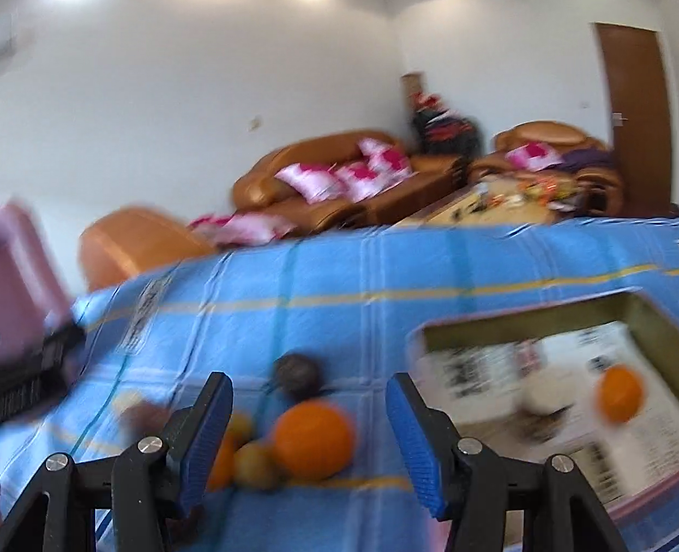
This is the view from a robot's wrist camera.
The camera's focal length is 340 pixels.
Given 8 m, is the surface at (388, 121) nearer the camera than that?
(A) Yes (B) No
A
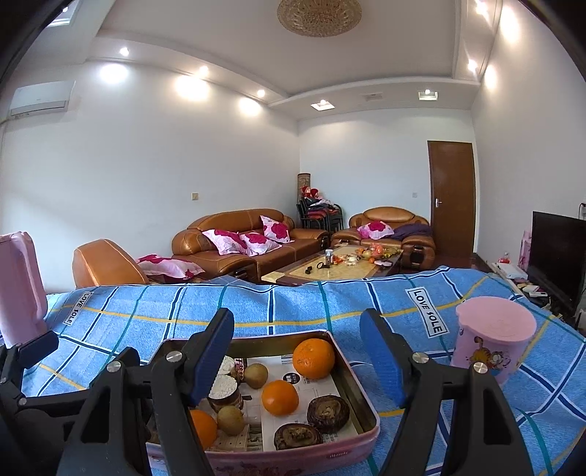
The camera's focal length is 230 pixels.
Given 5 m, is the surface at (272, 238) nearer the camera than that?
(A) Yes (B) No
A
